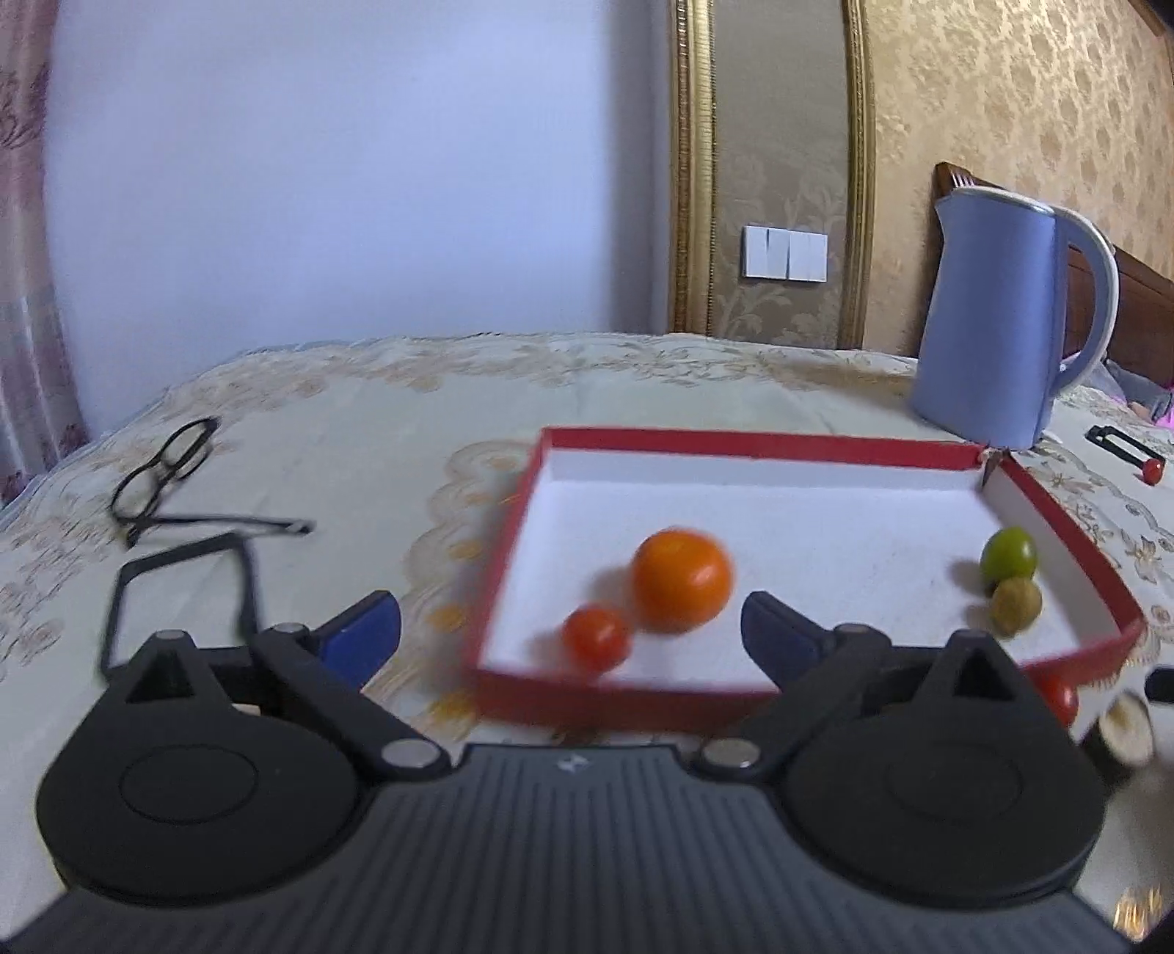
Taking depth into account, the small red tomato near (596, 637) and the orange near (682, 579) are 4 centimetres apart.
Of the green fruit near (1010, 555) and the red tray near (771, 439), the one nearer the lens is the green fruit.
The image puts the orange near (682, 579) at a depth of 21 centimetres.
